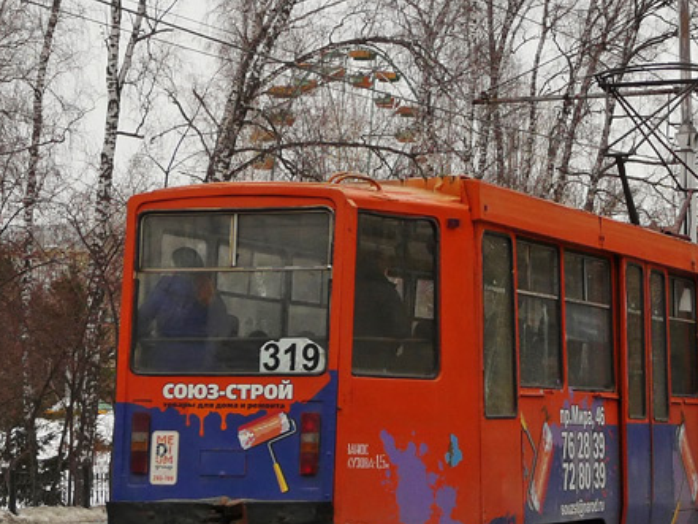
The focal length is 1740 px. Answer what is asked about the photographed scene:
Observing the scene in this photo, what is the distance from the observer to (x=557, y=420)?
13171mm

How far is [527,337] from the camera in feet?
42.0

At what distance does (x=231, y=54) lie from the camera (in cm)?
3118

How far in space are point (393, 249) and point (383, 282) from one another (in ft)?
0.78

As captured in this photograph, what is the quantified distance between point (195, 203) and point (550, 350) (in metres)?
3.09

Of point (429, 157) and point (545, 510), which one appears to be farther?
point (429, 157)

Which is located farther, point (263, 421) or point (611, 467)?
point (611, 467)

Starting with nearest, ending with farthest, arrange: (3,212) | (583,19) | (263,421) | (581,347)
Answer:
(263,421) < (581,347) < (3,212) < (583,19)

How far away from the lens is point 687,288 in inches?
628

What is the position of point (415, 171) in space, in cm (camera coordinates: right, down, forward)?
(116, -157, 3026)

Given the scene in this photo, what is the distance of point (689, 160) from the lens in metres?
24.6

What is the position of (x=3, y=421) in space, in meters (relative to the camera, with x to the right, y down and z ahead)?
(-6.29, 2.92, 32.20)

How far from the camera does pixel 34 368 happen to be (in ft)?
100

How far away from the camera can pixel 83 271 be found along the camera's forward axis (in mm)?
30857

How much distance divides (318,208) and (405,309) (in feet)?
2.98

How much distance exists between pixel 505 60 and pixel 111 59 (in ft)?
30.9

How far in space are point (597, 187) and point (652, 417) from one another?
21.7 meters

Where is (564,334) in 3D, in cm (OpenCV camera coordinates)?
(167, 56, 1339)

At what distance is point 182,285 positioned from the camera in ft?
38.7

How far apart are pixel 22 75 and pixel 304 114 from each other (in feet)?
17.5

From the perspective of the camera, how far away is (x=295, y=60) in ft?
93.4

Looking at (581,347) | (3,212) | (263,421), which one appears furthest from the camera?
(3,212)

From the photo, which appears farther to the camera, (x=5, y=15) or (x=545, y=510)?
(x=5, y=15)
